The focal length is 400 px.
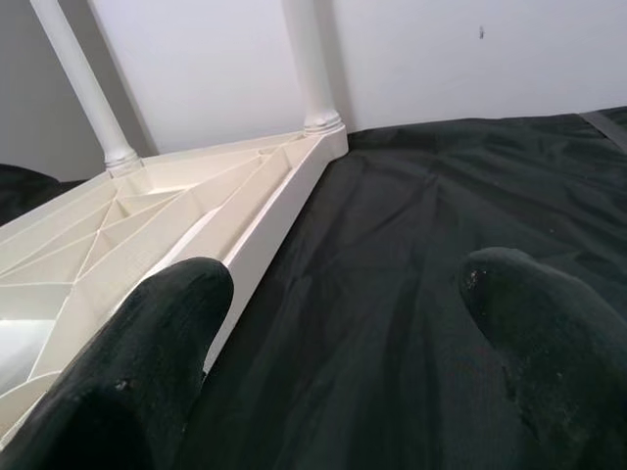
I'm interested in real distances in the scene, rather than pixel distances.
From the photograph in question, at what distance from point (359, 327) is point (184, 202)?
0.258 m

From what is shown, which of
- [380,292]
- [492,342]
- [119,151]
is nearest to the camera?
[492,342]

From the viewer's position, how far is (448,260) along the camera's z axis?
0.885 ft

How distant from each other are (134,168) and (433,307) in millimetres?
539

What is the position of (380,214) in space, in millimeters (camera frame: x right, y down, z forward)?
(59, -13, 351)

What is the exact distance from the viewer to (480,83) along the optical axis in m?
0.501

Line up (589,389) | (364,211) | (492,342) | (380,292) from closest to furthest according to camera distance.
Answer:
(589,389) → (492,342) → (380,292) → (364,211)

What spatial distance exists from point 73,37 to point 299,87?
1.079 ft

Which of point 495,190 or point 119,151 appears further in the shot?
point 119,151

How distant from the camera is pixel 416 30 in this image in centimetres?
49.6

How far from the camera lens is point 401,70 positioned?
20.62 inches

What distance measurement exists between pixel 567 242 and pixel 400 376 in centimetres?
15.0

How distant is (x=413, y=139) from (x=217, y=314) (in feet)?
1.498

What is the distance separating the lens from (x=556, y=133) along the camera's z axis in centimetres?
42.2

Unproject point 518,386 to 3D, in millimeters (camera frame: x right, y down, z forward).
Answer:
(41, 31, 78)

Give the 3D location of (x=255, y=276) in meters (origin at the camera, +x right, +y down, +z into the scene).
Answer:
(-0.041, 0.033, 0.280)

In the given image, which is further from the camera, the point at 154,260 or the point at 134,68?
the point at 134,68

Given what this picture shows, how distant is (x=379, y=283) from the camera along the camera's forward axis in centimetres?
26.5

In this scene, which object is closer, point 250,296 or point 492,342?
point 492,342

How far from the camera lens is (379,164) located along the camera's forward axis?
455 mm

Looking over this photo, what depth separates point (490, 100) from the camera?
1.660 ft

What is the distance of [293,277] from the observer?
29.0 cm

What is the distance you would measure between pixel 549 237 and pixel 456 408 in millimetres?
151
